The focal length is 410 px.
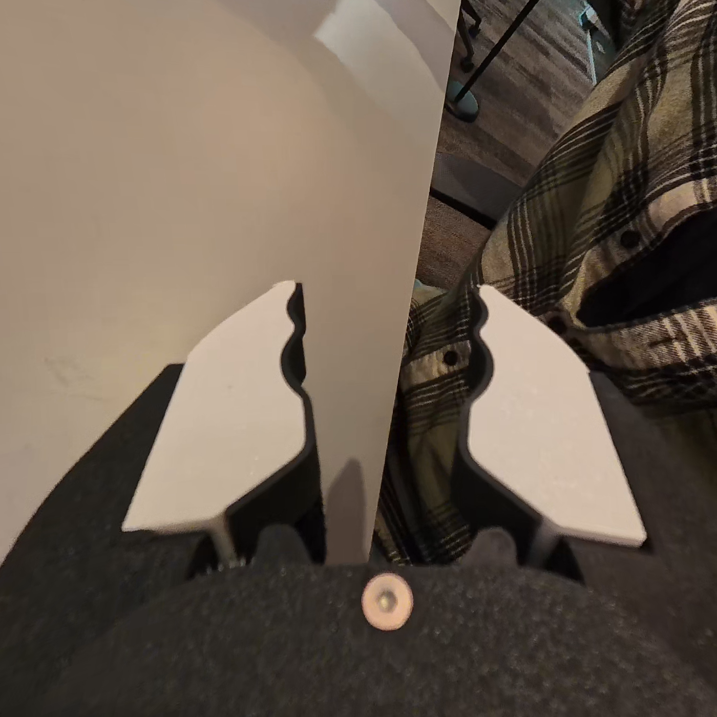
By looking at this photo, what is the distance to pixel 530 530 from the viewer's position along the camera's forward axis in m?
0.066

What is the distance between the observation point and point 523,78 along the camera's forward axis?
219.4 cm

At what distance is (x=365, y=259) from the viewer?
0.934 ft

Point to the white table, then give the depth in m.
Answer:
[112,145], 0.233 m

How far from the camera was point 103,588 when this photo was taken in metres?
0.060

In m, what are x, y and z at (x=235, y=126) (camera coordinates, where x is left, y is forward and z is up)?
(0.082, 0.273, 0.159)

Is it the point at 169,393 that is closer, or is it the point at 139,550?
the point at 139,550

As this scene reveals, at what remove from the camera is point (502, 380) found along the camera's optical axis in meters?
0.087

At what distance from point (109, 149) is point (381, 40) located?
0.307 meters

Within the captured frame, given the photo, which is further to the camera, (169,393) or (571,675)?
(169,393)

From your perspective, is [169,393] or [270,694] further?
[169,393]

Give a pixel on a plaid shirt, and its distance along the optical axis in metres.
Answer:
(671, 198), 0.205 metres

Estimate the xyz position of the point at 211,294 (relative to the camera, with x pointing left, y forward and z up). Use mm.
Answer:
(79, 230, 37)

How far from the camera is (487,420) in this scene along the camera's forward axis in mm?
79

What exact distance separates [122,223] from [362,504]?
0.195 metres

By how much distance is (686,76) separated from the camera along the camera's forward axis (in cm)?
21.7

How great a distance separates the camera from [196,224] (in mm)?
239

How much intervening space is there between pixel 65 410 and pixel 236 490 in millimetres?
157

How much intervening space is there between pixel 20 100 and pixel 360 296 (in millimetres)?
208
